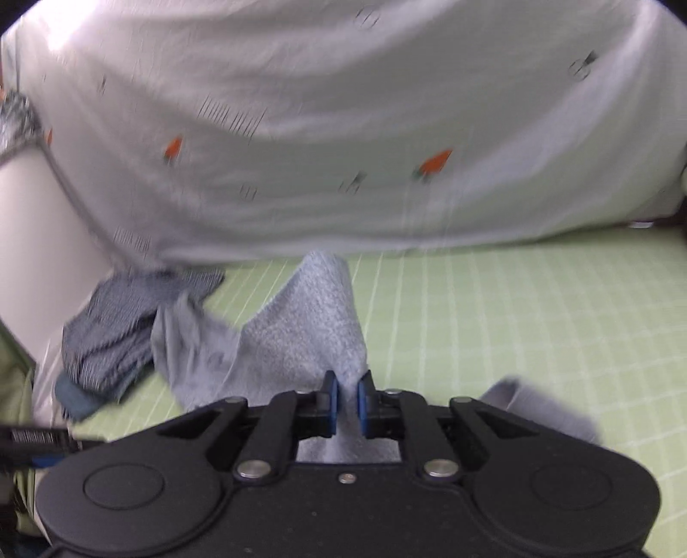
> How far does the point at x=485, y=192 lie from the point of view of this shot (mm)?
approx. 428 millimeters
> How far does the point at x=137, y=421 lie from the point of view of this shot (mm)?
approx. 368 millimeters
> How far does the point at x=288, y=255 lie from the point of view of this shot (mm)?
approx. 603 millimeters
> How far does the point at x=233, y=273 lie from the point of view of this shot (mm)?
approx. 628 millimeters
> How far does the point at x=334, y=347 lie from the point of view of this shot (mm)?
approx. 128 millimeters
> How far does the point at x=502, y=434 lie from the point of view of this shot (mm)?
approx. 72 millimeters
